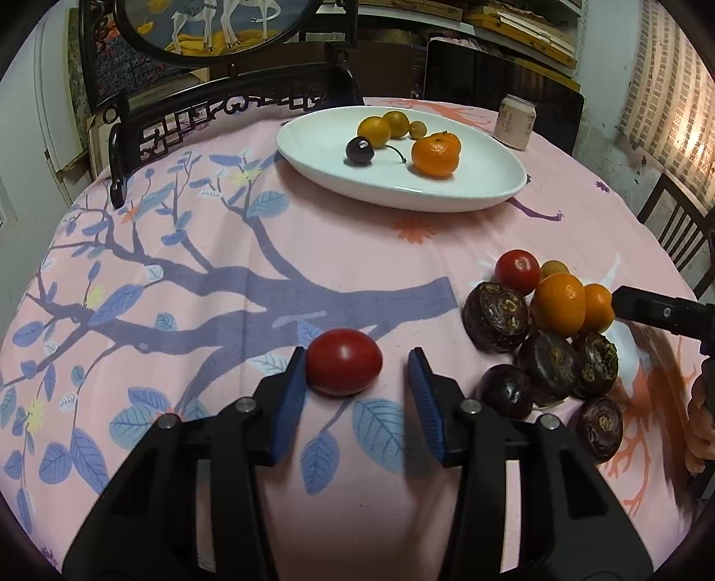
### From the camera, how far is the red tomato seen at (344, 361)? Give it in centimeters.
10.4cm.

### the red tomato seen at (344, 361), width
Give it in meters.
0.032m.

